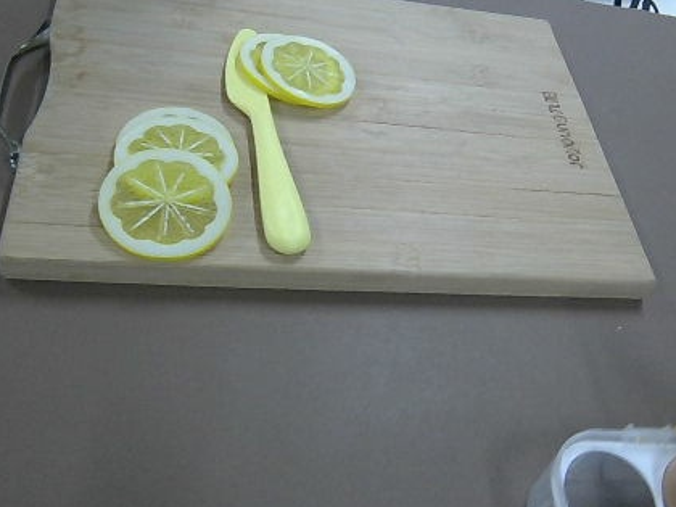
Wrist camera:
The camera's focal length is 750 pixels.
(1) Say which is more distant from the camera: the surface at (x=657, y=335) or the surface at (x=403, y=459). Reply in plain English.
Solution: the surface at (x=657, y=335)
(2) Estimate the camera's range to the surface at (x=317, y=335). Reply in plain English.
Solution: 14.0 inches, roughly.
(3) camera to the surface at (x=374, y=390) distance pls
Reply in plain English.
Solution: I'd estimate 13.5 inches.
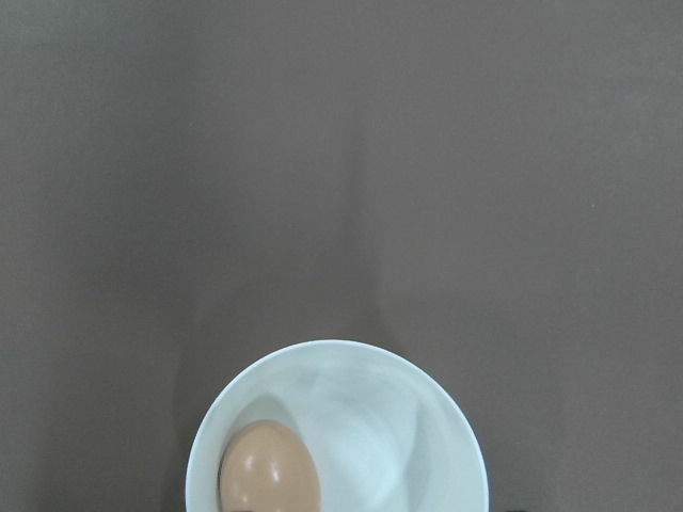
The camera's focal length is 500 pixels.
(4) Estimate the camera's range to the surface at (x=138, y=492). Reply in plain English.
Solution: 9.7 inches, roughly.
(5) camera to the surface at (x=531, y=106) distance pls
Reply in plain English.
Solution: I'd estimate 10.0 inches.
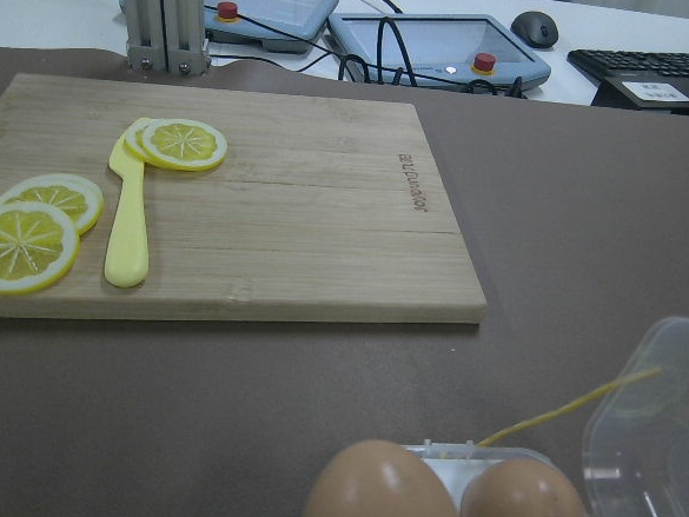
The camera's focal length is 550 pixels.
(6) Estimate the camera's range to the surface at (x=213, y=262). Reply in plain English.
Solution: 12.4 inches, roughly.
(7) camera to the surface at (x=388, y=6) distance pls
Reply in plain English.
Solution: I'd estimate 39.1 inches.
